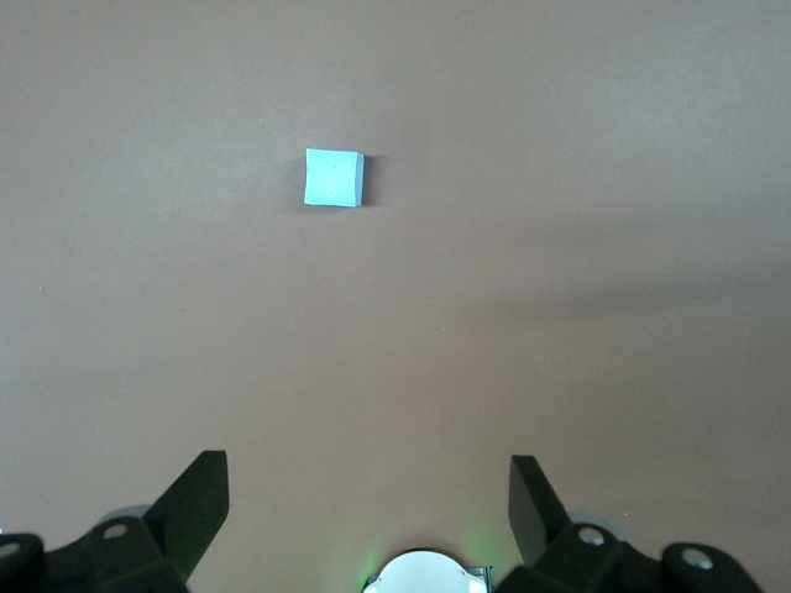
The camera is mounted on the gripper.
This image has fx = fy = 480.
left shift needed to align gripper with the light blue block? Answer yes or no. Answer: Yes.
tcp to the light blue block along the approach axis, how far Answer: Approx. 391 mm.
